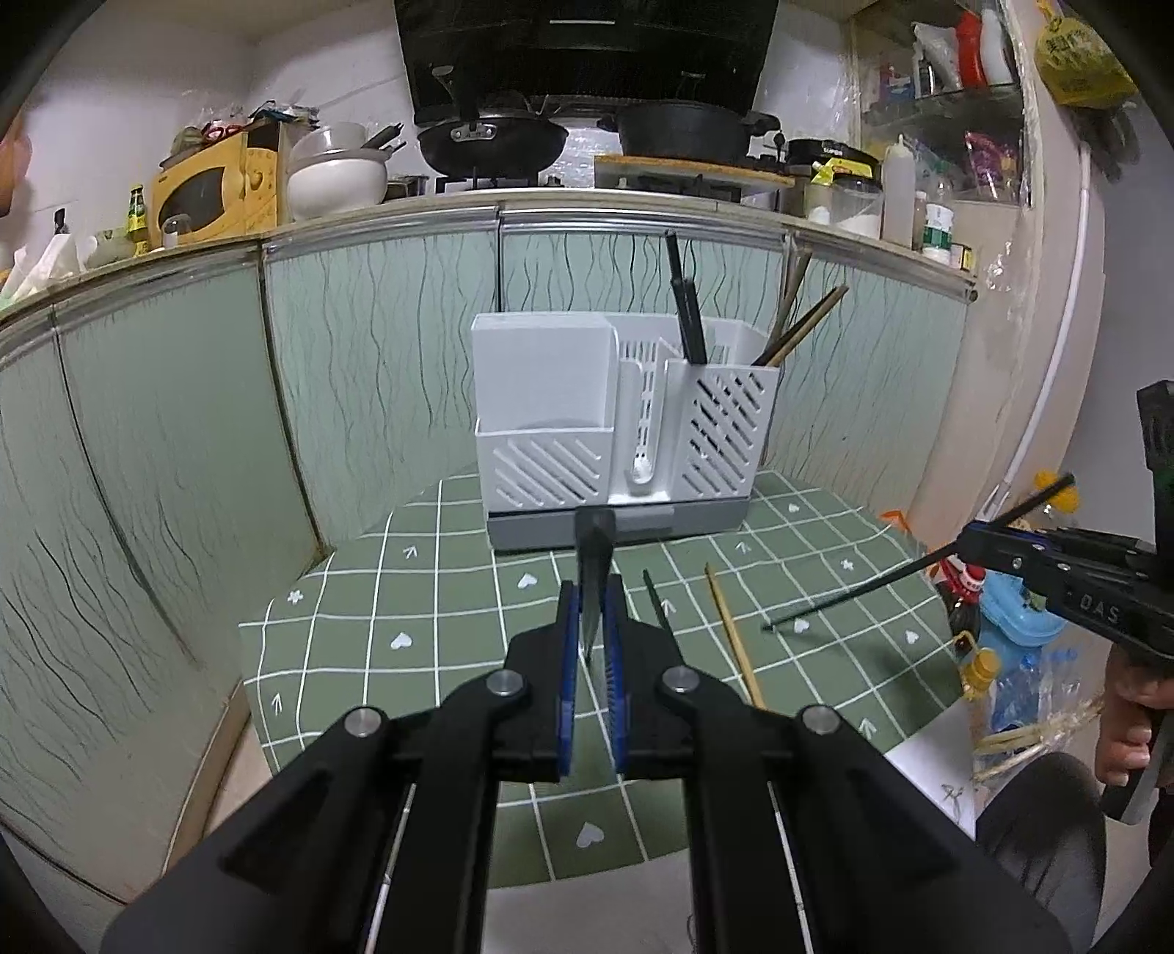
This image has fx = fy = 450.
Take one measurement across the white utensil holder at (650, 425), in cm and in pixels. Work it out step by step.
Physical size ≈ 16.6 cm
Edges: (624, 314), (630, 505)
Size in the image = √((630 − 624)² + (505 − 314)²) = 191 px
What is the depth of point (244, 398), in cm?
61.7
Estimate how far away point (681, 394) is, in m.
0.33
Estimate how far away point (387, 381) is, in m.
0.71
